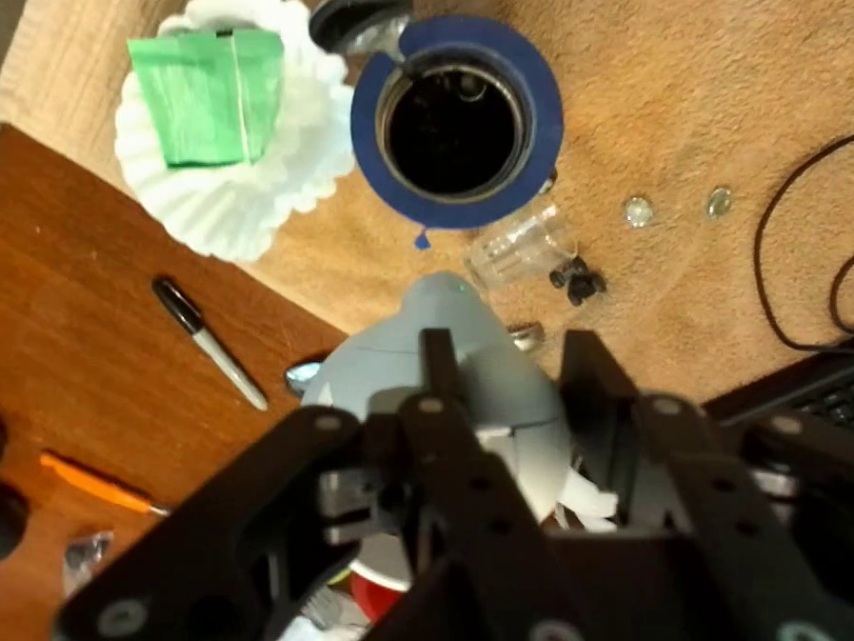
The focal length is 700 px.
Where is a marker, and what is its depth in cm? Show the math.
Location: (210, 340)
Edge pixels: (155, 278), (267, 408)
Size in the image = sqrt((267 - 155)^2 + (408 - 278)^2) = 172 px
True size: about 13.7 cm
Depth = focal length * true size / size in the image = 700 * 13.7 / 172 = 55.8 cm
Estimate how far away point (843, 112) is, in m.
0.424
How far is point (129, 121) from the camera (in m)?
0.419
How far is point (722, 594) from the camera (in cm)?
7.7
